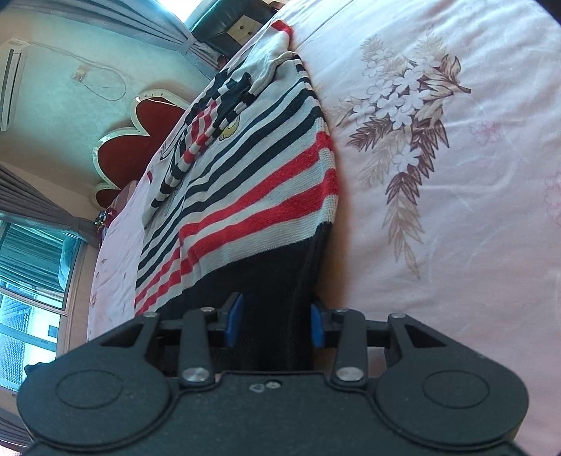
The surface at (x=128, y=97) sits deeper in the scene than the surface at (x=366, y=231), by 139 cm.
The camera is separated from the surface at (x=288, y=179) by 20 cm.
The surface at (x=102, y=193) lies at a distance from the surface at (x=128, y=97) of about 104 cm.
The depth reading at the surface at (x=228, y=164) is 29 cm.
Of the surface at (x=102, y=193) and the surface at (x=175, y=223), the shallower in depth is the surface at (x=175, y=223).
